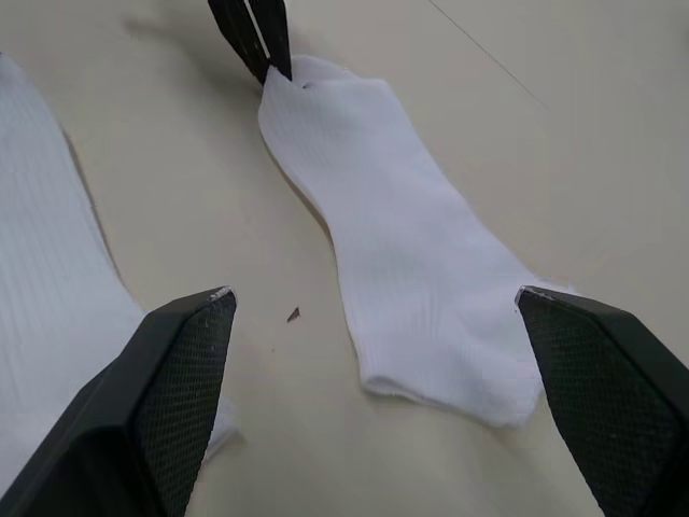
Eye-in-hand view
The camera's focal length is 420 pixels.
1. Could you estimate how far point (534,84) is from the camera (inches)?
~11.6 inches
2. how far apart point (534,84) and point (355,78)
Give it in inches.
~5.5 inches
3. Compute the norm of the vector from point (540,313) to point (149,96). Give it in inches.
~7.6 inches
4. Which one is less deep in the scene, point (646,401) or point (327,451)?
point (646,401)
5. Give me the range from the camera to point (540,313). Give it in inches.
~3.7 inches
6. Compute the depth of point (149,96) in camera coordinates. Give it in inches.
~7.8 inches
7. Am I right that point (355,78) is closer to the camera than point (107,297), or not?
no
